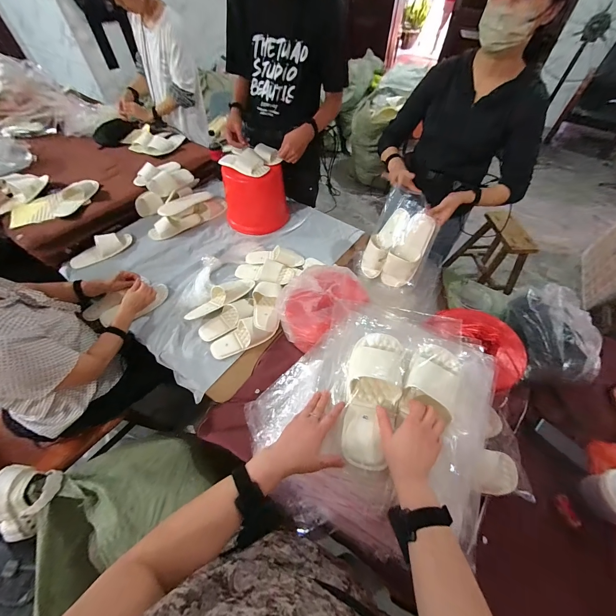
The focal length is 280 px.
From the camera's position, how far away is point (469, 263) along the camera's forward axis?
232.1 cm

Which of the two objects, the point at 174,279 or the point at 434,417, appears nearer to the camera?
the point at 434,417

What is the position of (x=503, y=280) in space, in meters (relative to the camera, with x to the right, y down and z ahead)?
(1.505, -0.211, 2.117)

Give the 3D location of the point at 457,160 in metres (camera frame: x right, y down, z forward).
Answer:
(0.559, -0.553, 1.030)

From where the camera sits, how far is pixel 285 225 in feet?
4.616

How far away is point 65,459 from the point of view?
1018 mm

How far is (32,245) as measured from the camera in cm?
110.9

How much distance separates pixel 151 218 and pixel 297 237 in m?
0.716

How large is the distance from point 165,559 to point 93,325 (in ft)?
3.203

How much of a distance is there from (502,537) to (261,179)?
5.155ft

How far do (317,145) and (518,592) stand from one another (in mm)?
1854

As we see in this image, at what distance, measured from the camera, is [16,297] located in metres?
0.769

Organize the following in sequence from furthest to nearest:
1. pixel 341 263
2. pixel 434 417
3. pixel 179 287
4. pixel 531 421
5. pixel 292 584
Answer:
1. pixel 341 263
2. pixel 179 287
3. pixel 531 421
4. pixel 434 417
5. pixel 292 584

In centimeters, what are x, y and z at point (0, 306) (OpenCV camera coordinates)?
(-81.4, -0.5, 73.0)

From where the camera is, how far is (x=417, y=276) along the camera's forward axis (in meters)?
1.090

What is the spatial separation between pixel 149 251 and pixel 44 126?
4.344 feet

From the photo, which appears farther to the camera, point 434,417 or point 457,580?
point 434,417

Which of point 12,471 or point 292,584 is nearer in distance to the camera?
point 292,584

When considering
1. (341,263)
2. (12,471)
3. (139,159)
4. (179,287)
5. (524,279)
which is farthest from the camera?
(524,279)

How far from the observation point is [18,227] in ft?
3.796

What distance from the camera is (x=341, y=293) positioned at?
0.925 m

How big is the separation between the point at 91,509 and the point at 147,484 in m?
0.132

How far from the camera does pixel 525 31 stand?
2.389 ft
